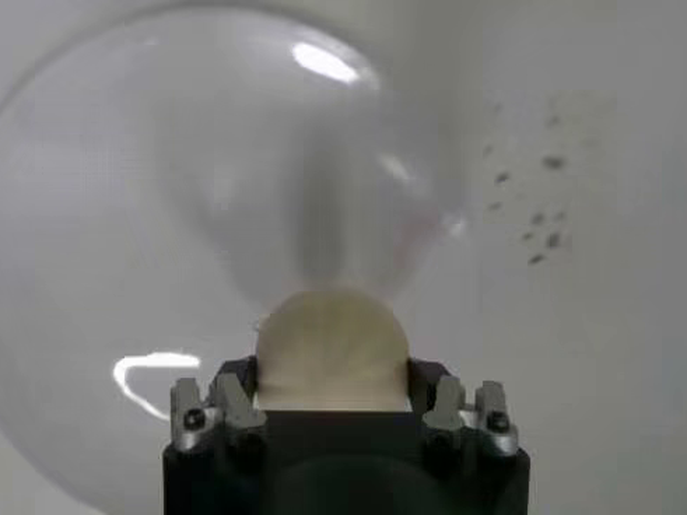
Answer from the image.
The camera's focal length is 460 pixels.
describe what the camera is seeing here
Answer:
A black and metal gripper with a pale, rounded thing at its front sits over a large, glossy, pale round dish on a light surface, with some dark specks off to the right.
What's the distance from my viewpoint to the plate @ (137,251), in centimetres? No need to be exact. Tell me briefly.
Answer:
Its depth is about 27 centimetres.
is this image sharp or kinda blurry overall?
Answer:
somewhat blurry
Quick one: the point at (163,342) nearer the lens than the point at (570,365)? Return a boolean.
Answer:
true
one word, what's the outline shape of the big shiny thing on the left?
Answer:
round
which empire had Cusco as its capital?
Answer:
the Inca Empire
